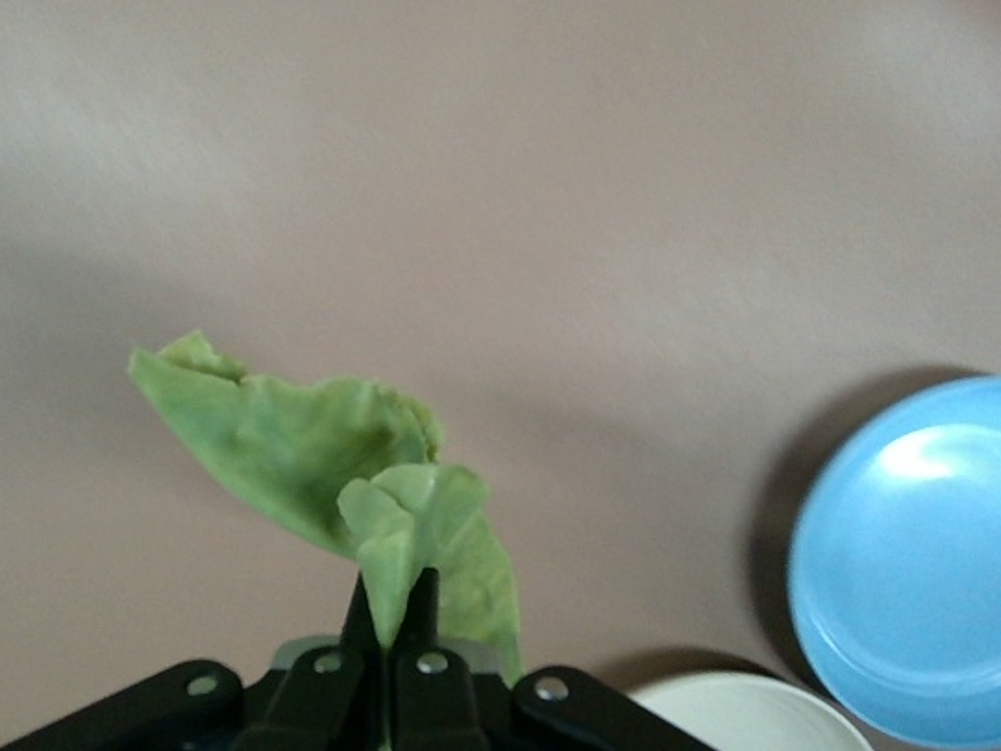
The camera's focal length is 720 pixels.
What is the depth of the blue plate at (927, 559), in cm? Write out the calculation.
Actual size ≈ 18.4 cm
Edges: (907, 400), (907, 742)
Size in the image = 742 - 400 = 342 px
Depth = focal length × actual size / size in the image = 720 × 18.4 / 342 = 38.7 cm
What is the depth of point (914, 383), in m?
0.374
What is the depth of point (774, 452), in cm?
37.6
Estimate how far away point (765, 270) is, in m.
0.364
